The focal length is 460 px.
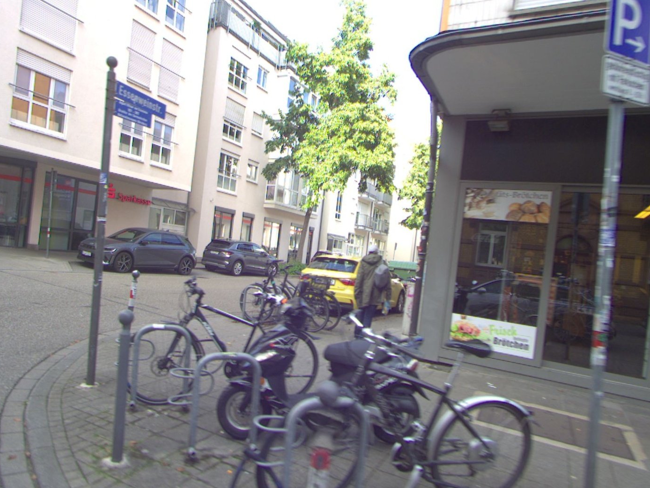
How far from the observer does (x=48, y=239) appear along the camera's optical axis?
1766 centimetres

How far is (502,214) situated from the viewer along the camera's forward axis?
643cm

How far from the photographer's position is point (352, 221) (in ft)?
136

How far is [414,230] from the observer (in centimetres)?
5644

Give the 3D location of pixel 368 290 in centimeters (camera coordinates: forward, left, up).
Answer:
(746, -69, -73)

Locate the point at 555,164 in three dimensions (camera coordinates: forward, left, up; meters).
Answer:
(6.17, -2.94, 0.97)

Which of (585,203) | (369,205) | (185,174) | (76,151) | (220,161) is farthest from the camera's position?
(369,205)

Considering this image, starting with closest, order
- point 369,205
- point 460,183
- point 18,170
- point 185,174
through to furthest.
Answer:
point 460,183
point 18,170
point 185,174
point 369,205

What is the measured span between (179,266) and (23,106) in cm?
847

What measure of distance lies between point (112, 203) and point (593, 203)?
1781cm

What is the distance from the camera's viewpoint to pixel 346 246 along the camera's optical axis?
40.6m

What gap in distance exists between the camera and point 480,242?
6.83 m

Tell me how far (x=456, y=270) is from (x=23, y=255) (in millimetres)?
14449

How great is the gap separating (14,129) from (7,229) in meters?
4.64

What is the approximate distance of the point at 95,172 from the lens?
17985 mm

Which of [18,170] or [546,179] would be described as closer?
[546,179]

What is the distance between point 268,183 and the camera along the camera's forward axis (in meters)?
29.6

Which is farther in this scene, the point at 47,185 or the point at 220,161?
the point at 220,161

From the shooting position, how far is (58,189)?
1776cm

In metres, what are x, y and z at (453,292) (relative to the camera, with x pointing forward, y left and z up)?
(6.64, -1.79, -0.66)

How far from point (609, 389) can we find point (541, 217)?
2.15 meters

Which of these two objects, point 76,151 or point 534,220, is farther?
point 76,151

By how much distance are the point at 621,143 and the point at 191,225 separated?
23338mm
